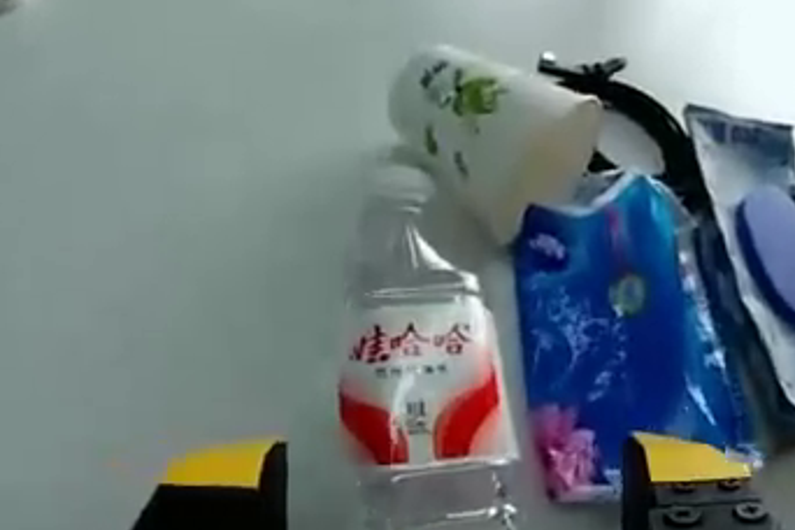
The small blue packet at pixel (x=619, y=347) sits toward which compass direction, west or east, if this photo was taken with the camera level and looking south?
Options: west | east
west
Viewing this photo upside down, on which side of the small bottle at pixel (x=424, y=412) does the small blue packet at pixel (x=619, y=347) appear: right or left?
Options: left | right
left
Switching sharp focus from the paper cup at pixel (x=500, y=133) to the small bottle at pixel (x=424, y=412), should the focus distance move nearer or farther?
Options: nearer | farther
nearer
To make the paper cup as far from the camera as the small bottle at pixel (x=424, y=412), which way would the paper cup need to move, away from the camera or toward the camera?
Options: away from the camera | toward the camera
toward the camera
